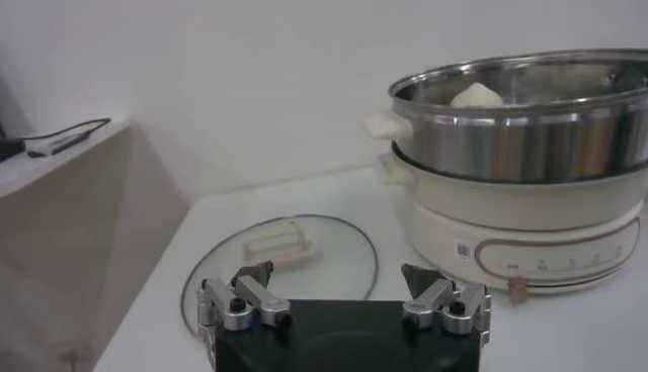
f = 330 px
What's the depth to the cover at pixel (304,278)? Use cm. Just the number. 46.1
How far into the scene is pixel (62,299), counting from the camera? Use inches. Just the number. 33.8
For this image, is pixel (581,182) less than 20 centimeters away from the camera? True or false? False
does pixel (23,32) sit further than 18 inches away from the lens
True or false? True
